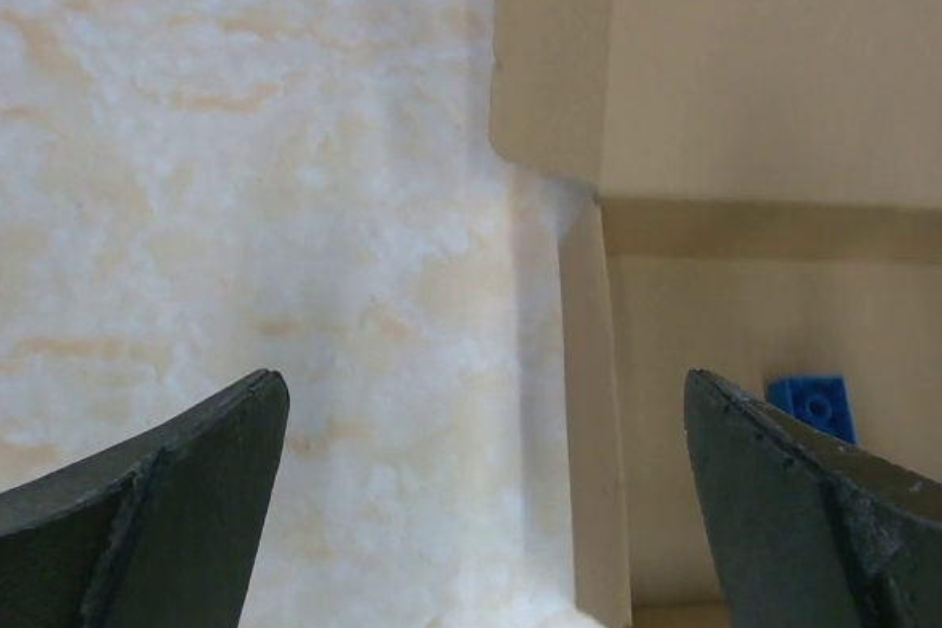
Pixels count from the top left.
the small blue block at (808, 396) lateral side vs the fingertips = right
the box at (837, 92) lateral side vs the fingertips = right
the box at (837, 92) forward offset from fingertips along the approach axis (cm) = 20
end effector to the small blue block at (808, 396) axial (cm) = 11
